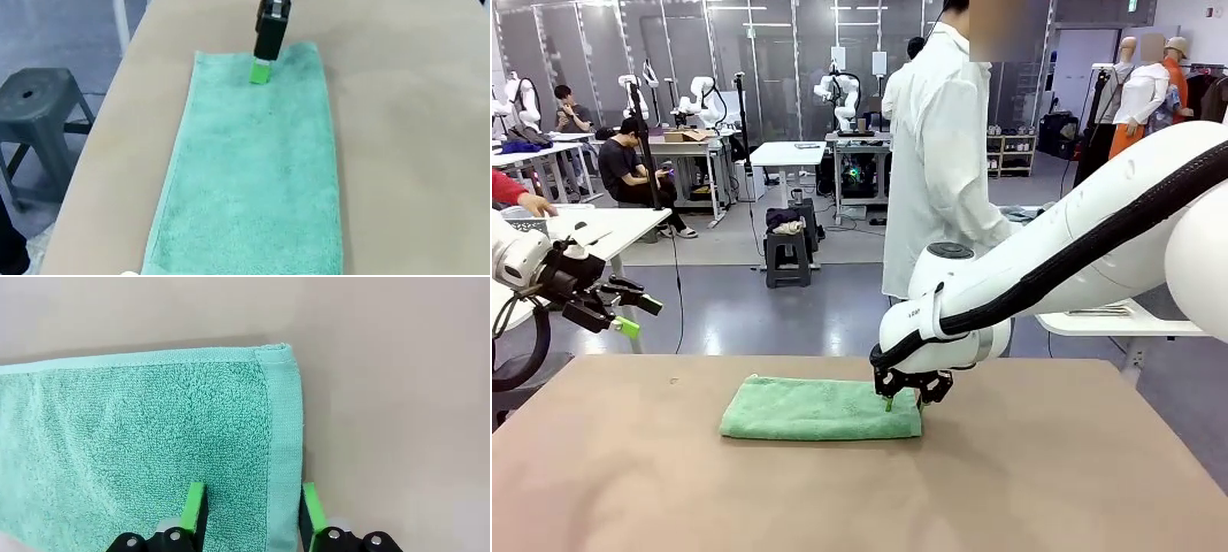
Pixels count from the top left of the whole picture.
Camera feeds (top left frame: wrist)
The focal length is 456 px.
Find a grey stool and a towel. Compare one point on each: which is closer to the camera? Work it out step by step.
Grey stool: pixel (33, 107), depth ≈ 120.4 cm
Towel: pixel (252, 185), depth ≈ 45.3 cm
Compare the depths: 45.3 < 120.4
Closer: towel
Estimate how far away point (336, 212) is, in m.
0.418
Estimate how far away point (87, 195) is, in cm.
43.7
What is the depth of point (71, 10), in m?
2.370
